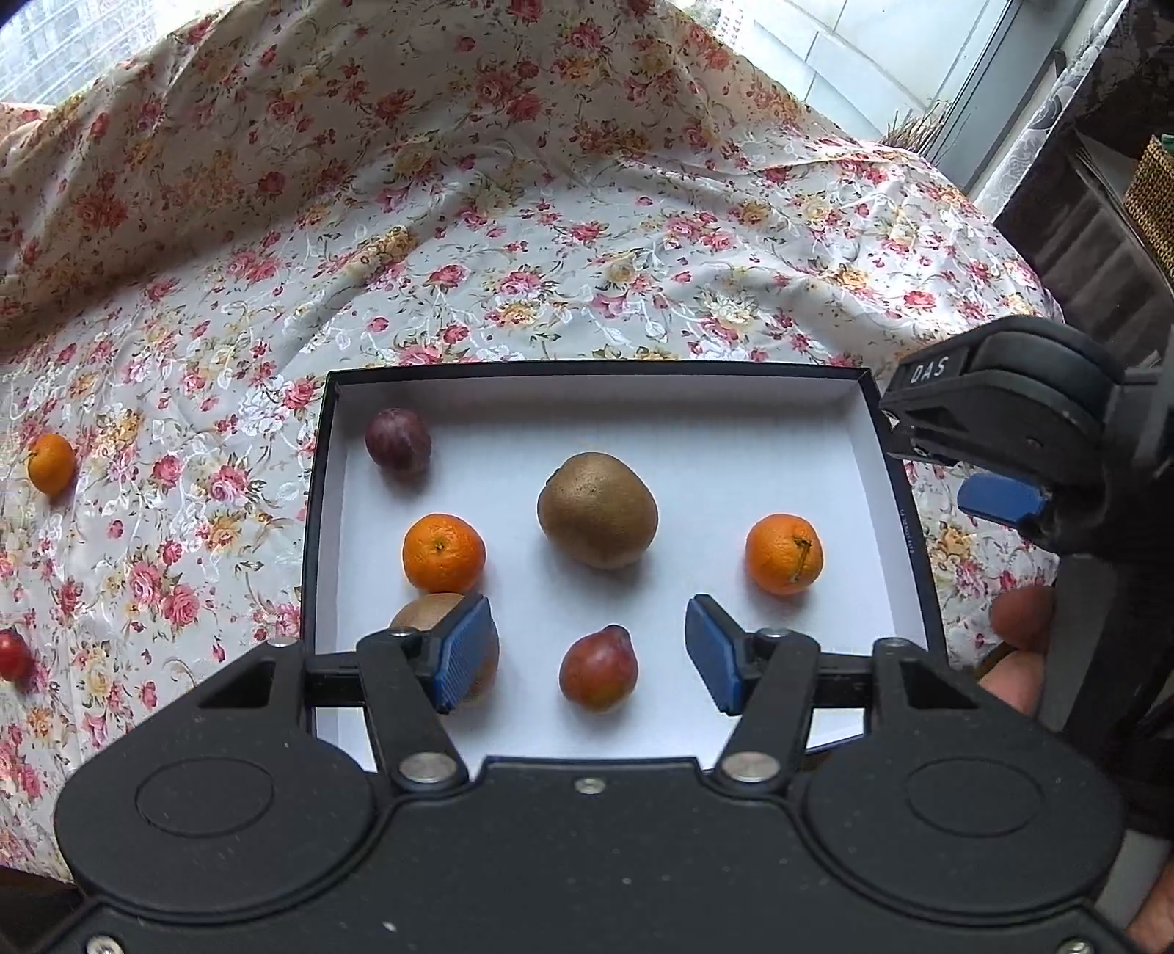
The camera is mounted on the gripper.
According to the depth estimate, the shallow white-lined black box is 313 mm from the camera.
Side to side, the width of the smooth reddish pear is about 38 mm.
